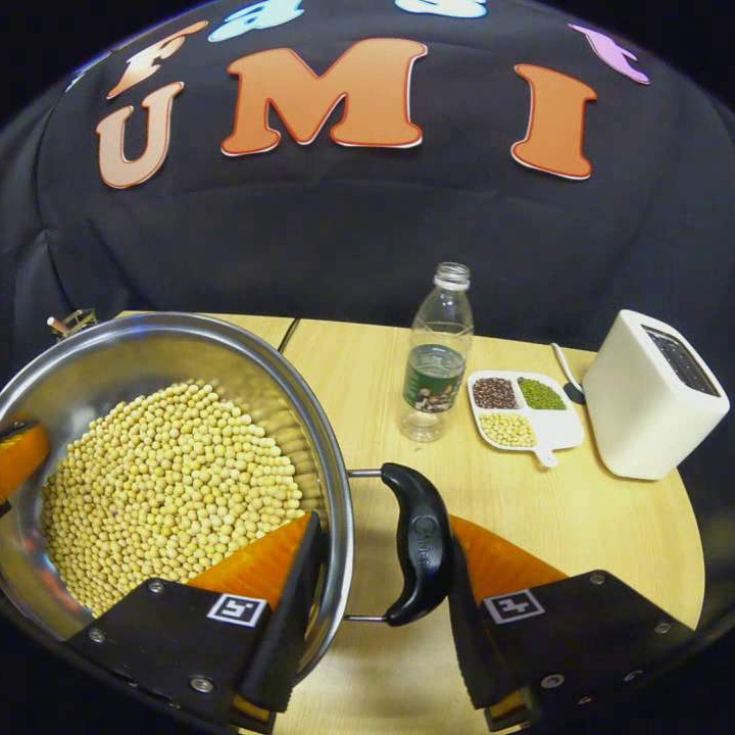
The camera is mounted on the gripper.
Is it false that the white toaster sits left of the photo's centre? yes
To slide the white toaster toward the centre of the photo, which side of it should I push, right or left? right
